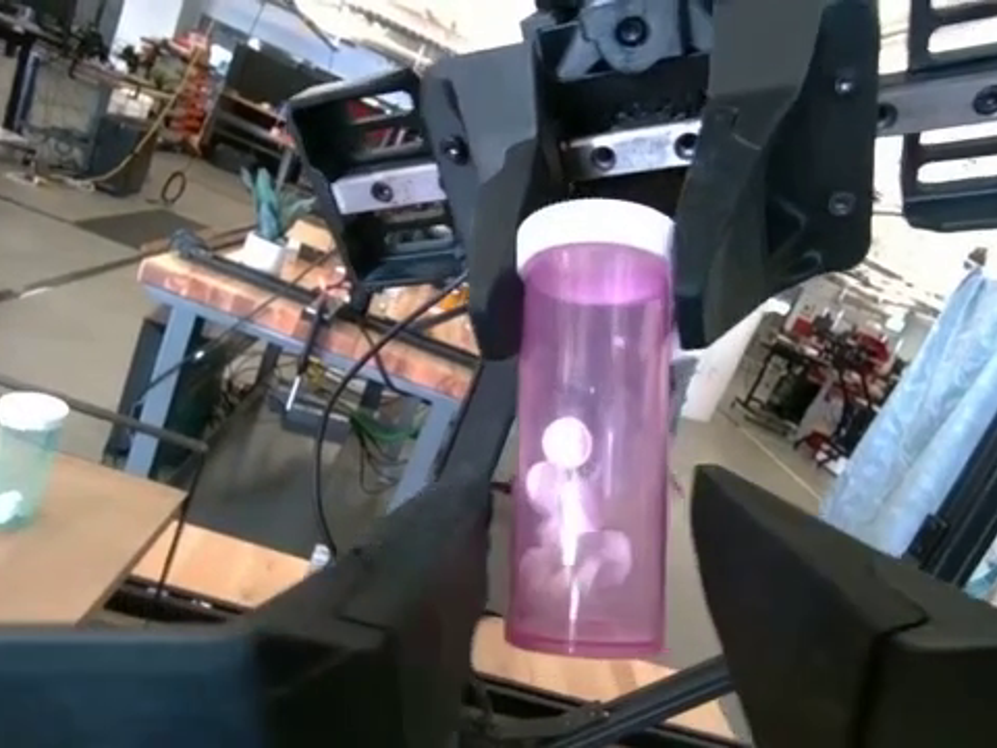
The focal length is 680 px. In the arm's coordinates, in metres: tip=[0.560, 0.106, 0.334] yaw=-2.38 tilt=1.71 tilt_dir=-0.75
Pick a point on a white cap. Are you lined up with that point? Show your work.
White cap: pixel (595, 227)
Going straight down, the gripper lands at: (602, 496)
Gap right in the image: about -0.016 m
Gap up in the image: about 0.017 m
Image right, in the arm's axes = (cos(yaw), sin(yaw)) = (cos(-2.38), sin(-2.38)) = (-0.724, -0.690)
Image up, in the arm's axes = (-sin(yaw), cos(yaw)) = (0.690, -0.724)
Move = gap right * image right + gap up * image up = -0.016 * (-0.724, -0.690) + 0.017 * (0.690, -0.724) = (0.023, -0.001) m
Goal = tip + move = (0.560, 0.106) + (0.023, -0.001) = (0.583, 0.105) m
Length of the move = sqrt(0.023^2 + (-0.001)^2) = 0.023 m
Lined up (within 0.02 m)? 0.023 >= 0.02, so no
